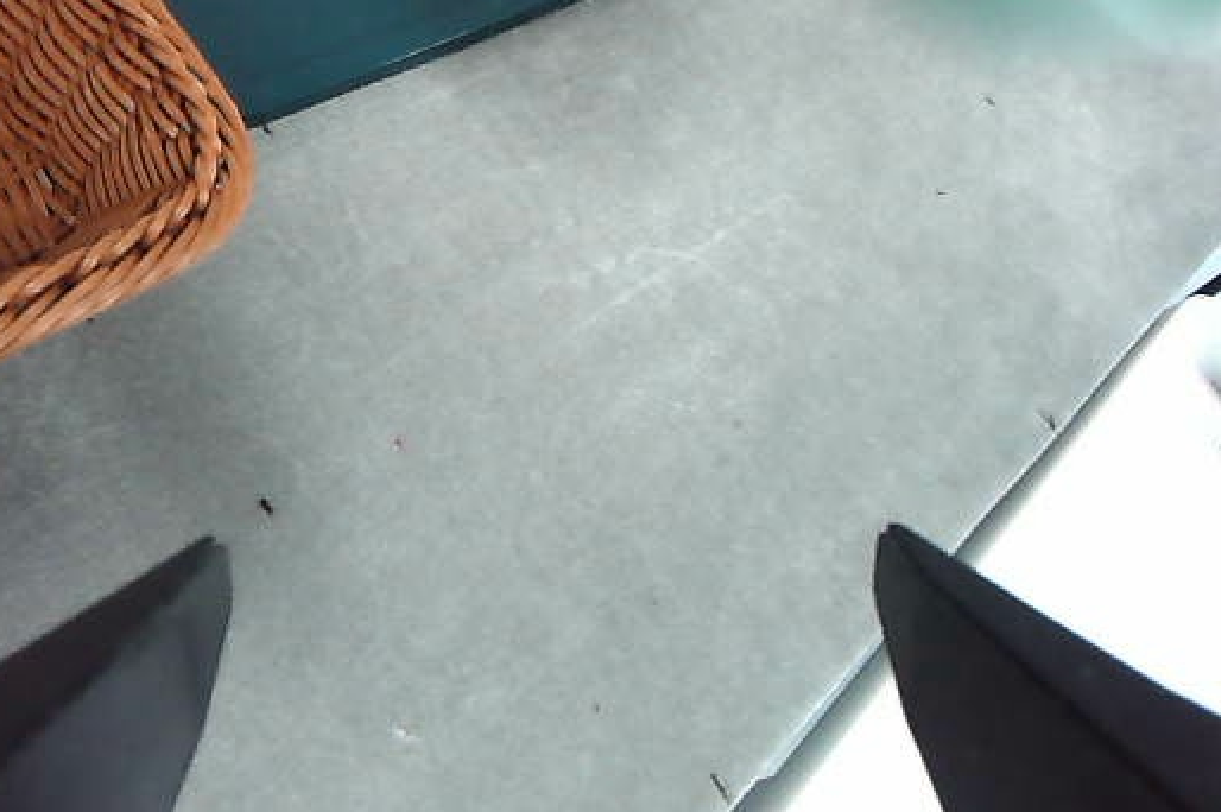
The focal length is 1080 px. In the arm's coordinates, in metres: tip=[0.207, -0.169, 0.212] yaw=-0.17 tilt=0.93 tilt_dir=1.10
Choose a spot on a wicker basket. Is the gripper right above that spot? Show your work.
Wicker basket: at (24, 148)
Spot straight below the gripper: (288, 760)
Error right in the image: about -0.095 m
Error up in the image: about 0.151 m
Image right, in the arm's axes = (cos(yaw), sin(yaw)) = (cos(-0.17), sin(-0.17)) = (0.986, -0.169)
Image up, in the arm's axes = (-sin(yaw), cos(yaw)) = (0.169, 0.986)
Move = error right * image right + error up * image up = -0.095 * (0.986, -0.169) + 0.151 * (0.169, 0.986) = (-0.068, 0.165) m
Goal = tip + move = (0.207, -0.169) + (-0.068, 0.165) = (0.139, -0.004) m
Distance to move = sqrt((-0.068)^2 + 0.165^2) = 0.178 m
Lined up (within 0.02 m)? 0.178 >= 0.02, so no
